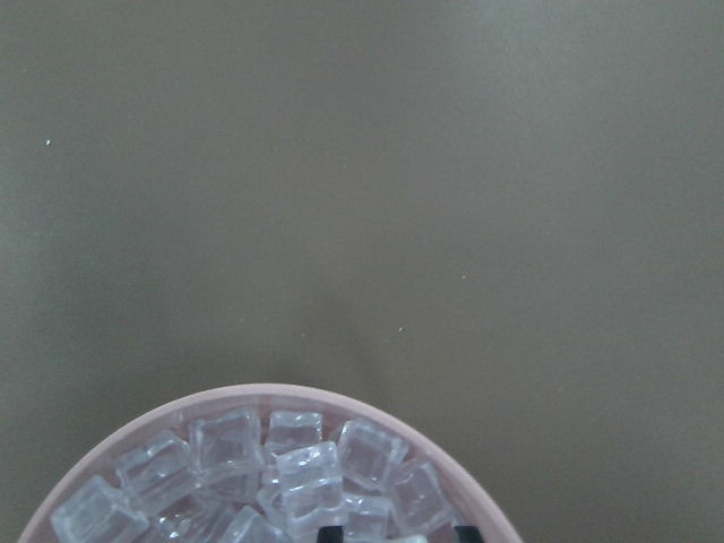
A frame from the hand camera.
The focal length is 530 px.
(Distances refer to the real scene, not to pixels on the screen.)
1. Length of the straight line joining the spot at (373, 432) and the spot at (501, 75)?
roughly 21.0cm
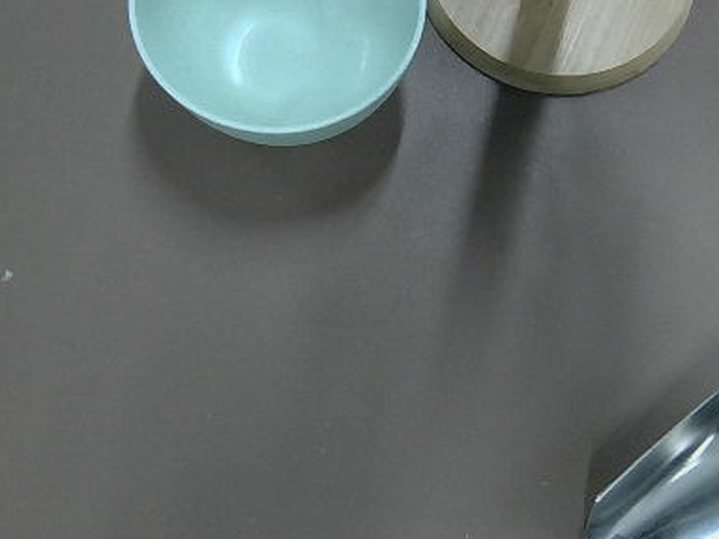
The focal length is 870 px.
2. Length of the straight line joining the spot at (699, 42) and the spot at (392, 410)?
roughly 25.6cm
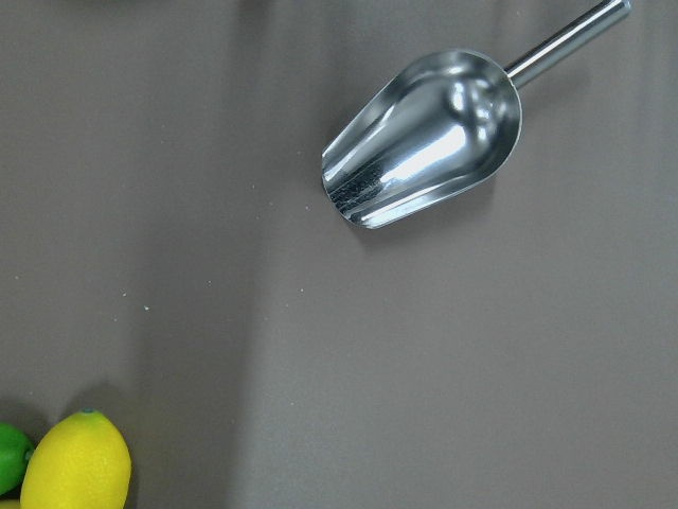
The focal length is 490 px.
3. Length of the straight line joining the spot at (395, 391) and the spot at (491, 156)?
roughly 18.7cm
